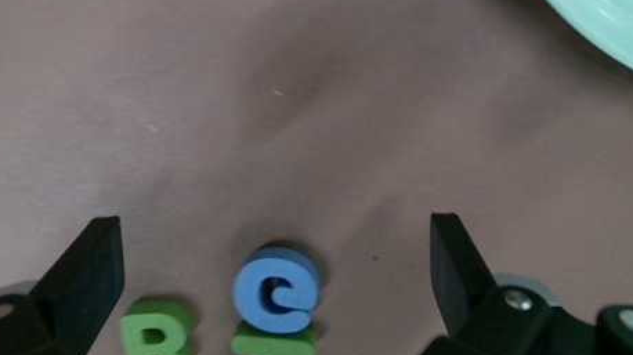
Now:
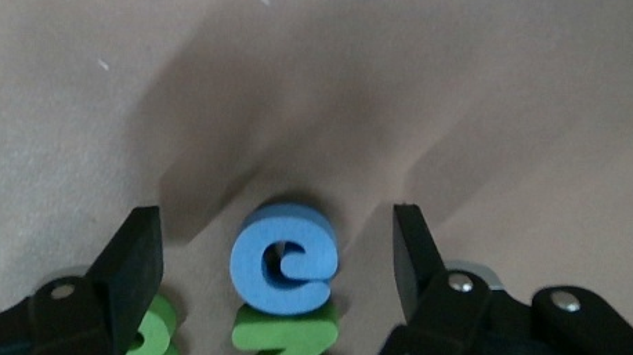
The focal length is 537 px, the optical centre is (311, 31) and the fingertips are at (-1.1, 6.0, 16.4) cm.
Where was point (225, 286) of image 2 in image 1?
[230, 304]
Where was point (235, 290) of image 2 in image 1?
[236, 309]
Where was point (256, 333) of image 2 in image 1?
[250, 344]
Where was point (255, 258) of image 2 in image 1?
[254, 286]
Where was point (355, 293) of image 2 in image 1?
[331, 322]
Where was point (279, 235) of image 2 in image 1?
[274, 272]
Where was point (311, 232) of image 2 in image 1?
[298, 273]
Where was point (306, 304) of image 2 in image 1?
[290, 327]
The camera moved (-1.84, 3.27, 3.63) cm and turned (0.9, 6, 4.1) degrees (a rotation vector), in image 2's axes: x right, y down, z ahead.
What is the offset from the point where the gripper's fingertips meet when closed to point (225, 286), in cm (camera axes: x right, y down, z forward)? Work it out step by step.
In image 1: (230, 304)
Lens distortion: small
Corrected for the turn = (230, 304) rotated by (-0.9, -6, -4.1) degrees = (191, 328)
Disparity in y = 328 - 286 = 42 px
Pixels from centre = 328 - 31 = 297 px
Depth = (focal length * move down - pixels from centre * move ahead) / disparity = (537 * 3.27 - 297 * 3.63) / 42 = (1755.99 - 1078.11) / 42 = 677.88 / 42 = 16.1 cm
Right of the camera = (x - centre x) * depth / focal length = (225 - 311) * 16.1 / 537 = -2.6 cm
Down from the camera = (y - centre y) * depth / focal length = (286 - 31) * 16.1 / 537 = 7.6 cm
From the fingertips = (right, down, depth) - fingertips = (-2.6, 7.6, 16.1) - (-1.1, 6.0, 16.4) = (-1.5, 1.6, -0.3) cm
Is that point where the fingertips would close? maybe
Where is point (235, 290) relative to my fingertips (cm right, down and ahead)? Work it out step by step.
In image 1: (236, 309)
Lens distortion: small
Corrected for the turn = (236, 309) rotated by (-0.9, -6, -4.1) degrees = (198, 332)
Disparity in y = 332 - 290 = 42 px
Pixels from centre = 332 - 31 = 301 px
Depth = (focal length * move down - pixels from centre * move ahead) / disparity = (537 * 3.27 - 301 * 3.63) / 42 = (1755.99 - 1092.63) / 42 = 663.36 / 42 = 15.8 cm
Right of the camera = (x - centre x) * depth / focal length = (235 - 311) * 15.8 / 537 = -2.2 cm
Down from the camera = (y - centre y) * depth / focal length = (290 - 31) * 15.8 / 537 = 7.6 cm
From the fingertips = (right, down, depth) - fingertips = (-2.2, 7.6, 15.8) - (-1.1, 6.0, 16.4) = (-1.1, 1.6, -0.6) cm
Is that point where the fingertips would close? maybe
